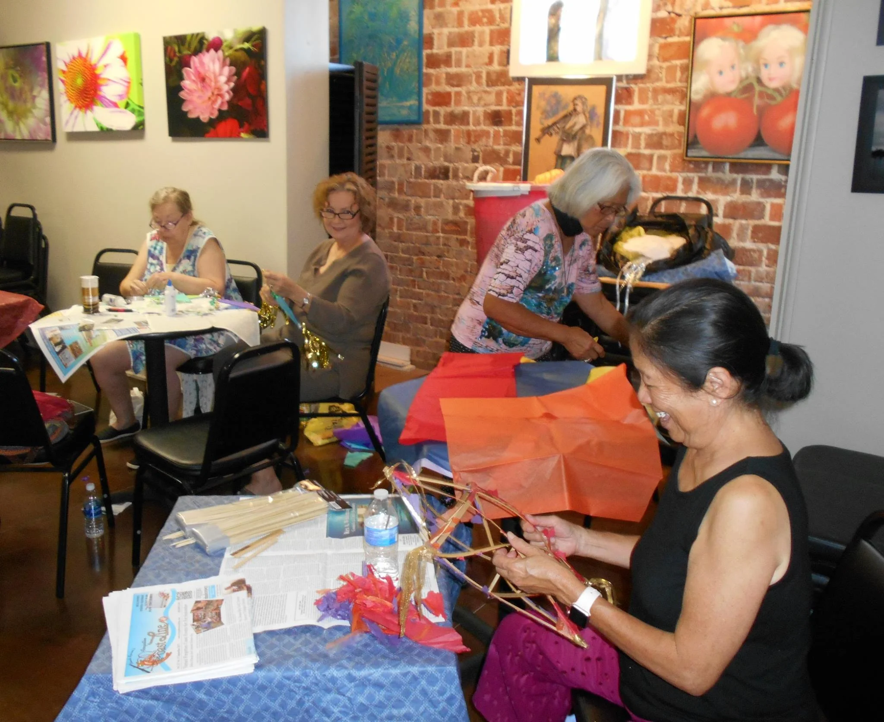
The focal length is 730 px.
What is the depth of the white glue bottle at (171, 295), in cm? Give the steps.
Edge pixels: (170, 279), (168, 316)
Actual size ≈ 15.2 cm
Size in pixels = √((170 − 168)² + (316 − 279)²) = 37 px
Distance = focal length × actual size / size in pixels = 730 × 15.2 / 37 = 299.9 cm
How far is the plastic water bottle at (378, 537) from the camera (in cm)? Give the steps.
Edge pixels: (381, 488), (381, 579)
Actual size ≈ 17.0 cm
Size in pixels = 579 − 488 = 91 px
Distance = focal length × actual size / size in pixels = 730 × 17.0 / 91 = 136.4 cm
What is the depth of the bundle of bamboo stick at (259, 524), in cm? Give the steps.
Edge pixels: (185, 533), (328, 503)
Actual size ≈ 31.0 cm
Size in pixels = √((328 − 185)² + (533 − 503)²) = 146 px
Distance = focal length × actual size / size in pixels = 730 × 31.0 / 146 = 155.0 cm
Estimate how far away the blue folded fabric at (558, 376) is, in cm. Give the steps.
Edge pixels: (515, 380), (589, 375)
Actual size ≈ 21.4 cm
Size in pixels = √((589 − 515)² + (380 − 375)²) = 74 px
Distance = focal length × actual size / size in pixels = 730 × 21.4 / 74 = 211.1 cm
